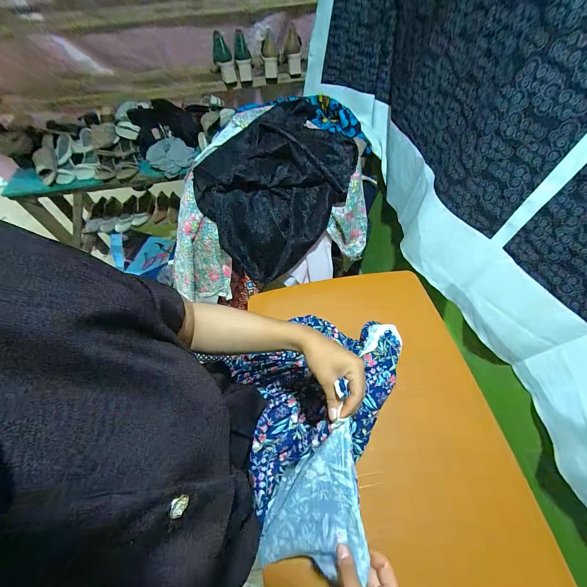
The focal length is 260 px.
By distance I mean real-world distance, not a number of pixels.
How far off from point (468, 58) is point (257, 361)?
2.608 feet

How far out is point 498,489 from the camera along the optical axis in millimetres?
471

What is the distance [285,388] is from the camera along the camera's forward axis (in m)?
0.529

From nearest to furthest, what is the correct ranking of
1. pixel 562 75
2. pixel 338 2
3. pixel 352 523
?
pixel 352 523 → pixel 562 75 → pixel 338 2

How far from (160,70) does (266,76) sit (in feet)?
1.446

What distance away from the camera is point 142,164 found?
1.066 meters

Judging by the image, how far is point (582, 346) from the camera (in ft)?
1.591

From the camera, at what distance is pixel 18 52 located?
87.1 centimetres

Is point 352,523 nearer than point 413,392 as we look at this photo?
Yes

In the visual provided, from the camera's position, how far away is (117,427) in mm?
173

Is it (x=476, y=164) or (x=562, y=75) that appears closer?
(x=562, y=75)

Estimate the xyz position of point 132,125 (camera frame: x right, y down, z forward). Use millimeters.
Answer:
(-671, -699, 1067)

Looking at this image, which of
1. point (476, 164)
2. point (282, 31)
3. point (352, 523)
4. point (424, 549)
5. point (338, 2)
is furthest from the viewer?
point (282, 31)

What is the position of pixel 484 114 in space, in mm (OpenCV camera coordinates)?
(376, -352, 502)

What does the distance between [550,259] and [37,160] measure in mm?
1642

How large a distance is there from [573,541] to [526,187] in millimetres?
781

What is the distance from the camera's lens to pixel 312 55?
817 millimetres

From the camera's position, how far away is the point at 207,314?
36.8 centimetres

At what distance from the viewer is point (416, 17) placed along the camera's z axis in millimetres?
664

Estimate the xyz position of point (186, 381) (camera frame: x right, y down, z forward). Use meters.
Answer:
(-0.097, 0.079, 0.231)

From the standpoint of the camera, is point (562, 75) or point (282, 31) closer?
point (562, 75)

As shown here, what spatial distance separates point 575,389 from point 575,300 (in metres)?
0.187

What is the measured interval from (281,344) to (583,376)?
590 mm
